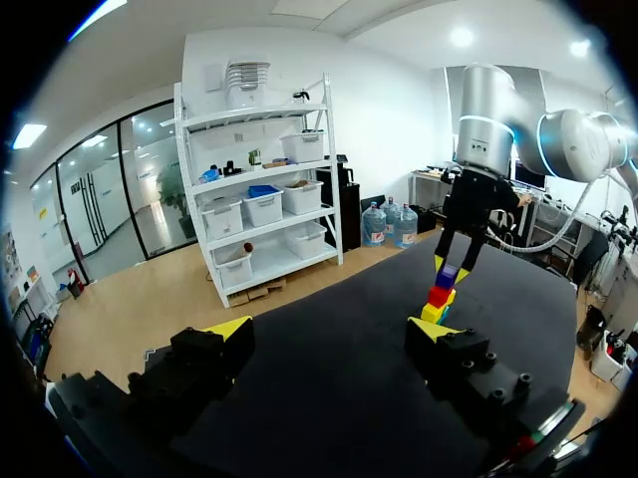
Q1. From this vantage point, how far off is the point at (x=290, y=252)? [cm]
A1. The point at (x=290, y=252) sits about 186.6 cm away.

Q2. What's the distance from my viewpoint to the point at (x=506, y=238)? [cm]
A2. 122.6 cm from the camera.

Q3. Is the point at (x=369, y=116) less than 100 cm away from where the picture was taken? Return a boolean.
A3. false

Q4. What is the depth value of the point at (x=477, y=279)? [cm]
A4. I'd say 51.2 cm.

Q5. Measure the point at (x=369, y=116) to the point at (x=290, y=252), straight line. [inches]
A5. The distance is about 68.0 in.

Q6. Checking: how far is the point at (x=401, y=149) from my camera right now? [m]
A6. Estimated at 2.406 m.

